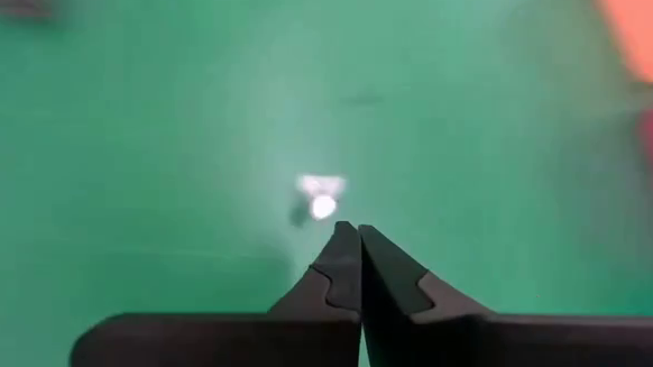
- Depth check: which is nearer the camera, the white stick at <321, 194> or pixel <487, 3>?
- the white stick at <321, 194>
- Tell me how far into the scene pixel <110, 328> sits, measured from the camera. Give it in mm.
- 34 mm
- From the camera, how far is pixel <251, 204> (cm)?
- 14.8 cm
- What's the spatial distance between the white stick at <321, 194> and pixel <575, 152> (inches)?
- 6.2 in
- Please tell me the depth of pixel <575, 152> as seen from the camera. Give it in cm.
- 21.1 cm
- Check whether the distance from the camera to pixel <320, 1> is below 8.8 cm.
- no
